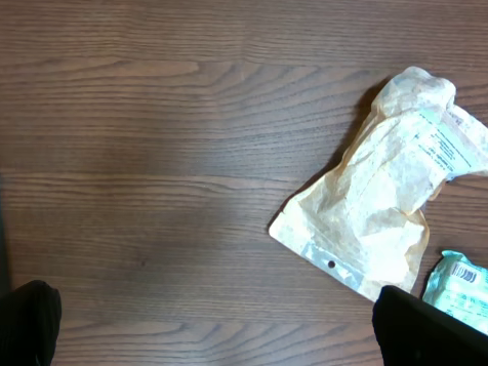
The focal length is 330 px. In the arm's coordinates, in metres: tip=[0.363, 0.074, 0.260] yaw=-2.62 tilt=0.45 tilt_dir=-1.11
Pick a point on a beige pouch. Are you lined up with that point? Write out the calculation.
Beige pouch: pixel (350, 224)
Going straight down, the gripper lands at: (205, 210)
Error right in the picture ~ 0.144 m
Error up in the picture ~ -0.009 m
Picture right, in the arm's axes = (cos(yaw), sin(yaw)) = (cos(-2.62), sin(-2.62)) = (-0.867, -0.498)
Picture up, in the arm's axes = (-sin(yaw), cos(yaw)) = (0.498, -0.867)
Move = error right * picture right + error up * picture up = 0.144 * (-0.867, -0.498) + (-0.009) * (0.498, -0.867) = (-0.129, -0.064) m
New position = tip + move = (0.363, 0.074) + (-0.129, -0.064) = (0.234, 0.010) m
Distance to move = sqrt((-0.129)**2 + (-0.064)**2) = 0.144 m
Lined up (within 0.02 m)? 0.144 >= 0.02, so no
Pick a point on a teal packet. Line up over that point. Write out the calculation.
Teal packet: pixel (469, 292)
Going straight down, the gripper lands at: (205, 210)
Error right in the picture ~ 0.278 m
Error up in the picture ~ -0.082 m
Picture right, in the arm's axes = (cos(yaw), sin(yaw)) = (cos(-2.62), sin(-2.62)) = (-0.867, -0.498)
Picture up, in the arm's axes = (-sin(yaw), cos(yaw)) = (0.498, -0.867)
Move = error right * picture right + error up * picture up = 0.278 * (-0.867, -0.498) + (-0.082) * (0.498, -0.867) = (-0.282, -0.067) m
New position = tip + move = (0.363, 0.074) + (-0.282, -0.067) = (0.081, 0.007) m
Distance to move = sqrt((-0.282)**2 + (-0.067)**2) = 0.290 m
Lined up already (within 0.02 m)? 0.290 >= 0.02, so no
